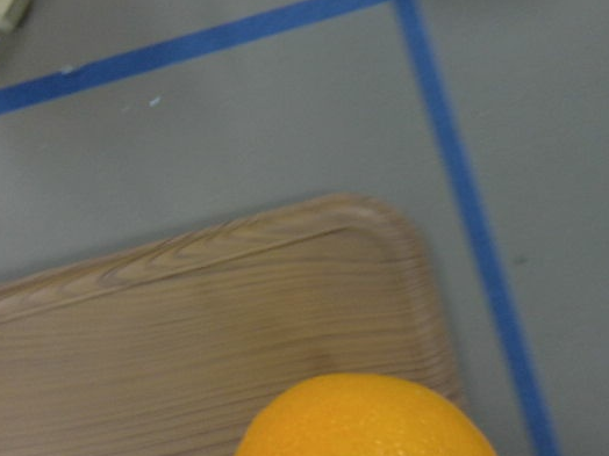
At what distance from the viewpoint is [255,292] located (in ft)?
0.724

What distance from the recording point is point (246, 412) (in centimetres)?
22.0

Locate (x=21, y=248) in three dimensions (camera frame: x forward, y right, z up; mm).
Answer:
(228, -118, -9)

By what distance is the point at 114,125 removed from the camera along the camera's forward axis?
0.748 ft

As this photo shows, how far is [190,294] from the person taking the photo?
0.220 metres

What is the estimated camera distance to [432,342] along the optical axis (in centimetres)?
22.0

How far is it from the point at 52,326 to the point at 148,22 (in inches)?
5.19

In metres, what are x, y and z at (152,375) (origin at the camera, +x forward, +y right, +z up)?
(0.221, -0.061, -0.060)

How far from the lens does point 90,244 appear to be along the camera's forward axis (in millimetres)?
229

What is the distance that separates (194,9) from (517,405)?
21.6 centimetres

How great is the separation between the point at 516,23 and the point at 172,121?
15.3 centimetres

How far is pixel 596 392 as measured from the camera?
224 millimetres

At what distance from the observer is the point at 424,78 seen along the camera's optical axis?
0.753 feet

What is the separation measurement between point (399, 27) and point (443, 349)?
0.453 feet

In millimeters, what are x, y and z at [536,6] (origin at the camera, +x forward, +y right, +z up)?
(229, 100, 96)

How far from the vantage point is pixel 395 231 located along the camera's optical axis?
222mm

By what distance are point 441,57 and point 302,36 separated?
60 millimetres

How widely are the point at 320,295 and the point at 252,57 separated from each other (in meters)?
0.105
